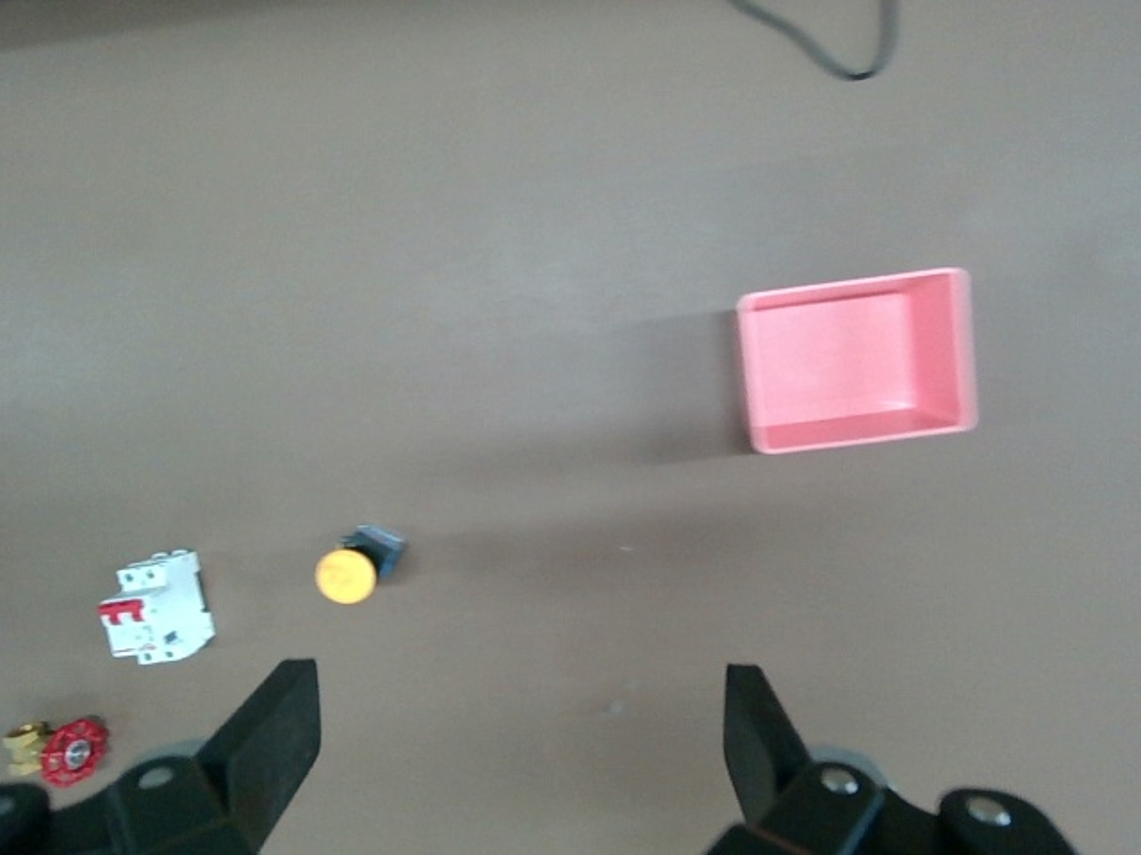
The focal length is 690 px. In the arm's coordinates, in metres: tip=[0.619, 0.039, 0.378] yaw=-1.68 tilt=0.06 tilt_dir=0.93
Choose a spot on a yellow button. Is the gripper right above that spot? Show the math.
Yellow button: at (346, 574)
Spot straight below the gripper: (582, 464)
Error right in the image ≈ -0.160 m
Error up in the image ≈ -0.063 m
Image right, in the arm's axes = (cos(yaw), sin(yaw)) = (cos(-1.68), sin(-1.68)) = (-0.109, -0.994)
Image up, in the arm's axes = (-sin(yaw), cos(yaw)) = (0.994, -0.109)
Move = error right * image right + error up * image up = -0.160 * (-0.109, -0.994) + (-0.063) * (0.994, -0.109) = (-0.045, 0.166) m
Goal = tip + move = (0.619, 0.039) + (-0.045, 0.166) = (0.574, 0.205) m
Length of the move = sqrt((-0.045)^2 + 0.166^2) = 0.172 m
Lined up (within 0.02 m)? 0.172 >= 0.02, so no
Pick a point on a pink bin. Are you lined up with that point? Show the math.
Pink bin: at (858, 360)
Spot straight below the gripper: (582, 464)
Error right in the image ≈ 0.212 m
Error up in the image ≈ 0.078 m
Image right, in the arm's axes = (cos(yaw), sin(yaw)) = (cos(-1.68), sin(-1.68)) = (-0.109, -0.994)
Image up, in the arm's axes = (-sin(yaw), cos(yaw)) = (0.994, -0.109)
Move = error right * image right + error up * image up = 0.212 * (-0.109, -0.994) + 0.078 * (0.994, -0.109) = (0.054, -0.219) m
Goal = tip + move = (0.619, 0.039) + (0.054, -0.219) = (0.673, -0.180) m
Length of the move = sqrt(0.054^2 + (-0.219)^2) = 0.226 m
Lined up (within 0.02 m)? 0.226 >= 0.02, so no
